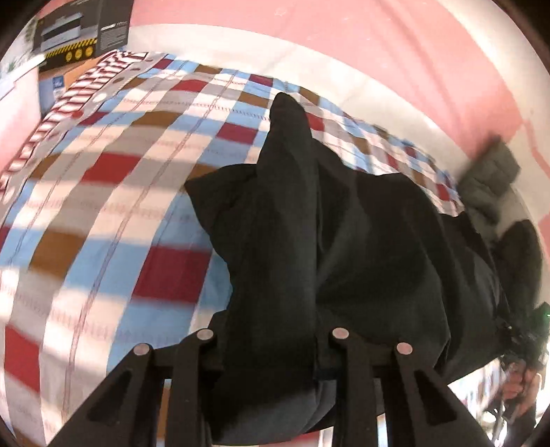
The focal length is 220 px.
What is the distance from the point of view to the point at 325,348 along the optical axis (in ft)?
0.25

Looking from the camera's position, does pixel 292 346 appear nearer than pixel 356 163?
Yes

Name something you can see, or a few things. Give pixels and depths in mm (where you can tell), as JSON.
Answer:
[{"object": "black garment", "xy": [309, 240]}, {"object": "dark box", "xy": [71, 27]}, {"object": "checked bedsheet", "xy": [98, 240], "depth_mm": 181}]

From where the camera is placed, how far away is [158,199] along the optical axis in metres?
0.24

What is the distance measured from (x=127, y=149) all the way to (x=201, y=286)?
0.802 feet

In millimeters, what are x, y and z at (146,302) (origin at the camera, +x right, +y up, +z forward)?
(-126, -76, 174)

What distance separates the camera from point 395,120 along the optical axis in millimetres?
640

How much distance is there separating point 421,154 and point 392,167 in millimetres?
309

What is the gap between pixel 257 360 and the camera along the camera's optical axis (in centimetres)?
7.7

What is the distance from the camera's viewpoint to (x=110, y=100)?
30.0 cm

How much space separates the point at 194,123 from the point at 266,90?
261 millimetres

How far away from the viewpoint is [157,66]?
1.344 feet

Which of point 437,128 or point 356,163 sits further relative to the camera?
point 437,128

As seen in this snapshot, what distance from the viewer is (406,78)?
499 millimetres

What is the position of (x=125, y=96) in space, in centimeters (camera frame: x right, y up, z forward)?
(-31.5, 27.8, 31.9)

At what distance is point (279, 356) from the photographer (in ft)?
0.26

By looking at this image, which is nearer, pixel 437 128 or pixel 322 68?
pixel 322 68

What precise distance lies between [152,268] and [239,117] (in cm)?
34.4
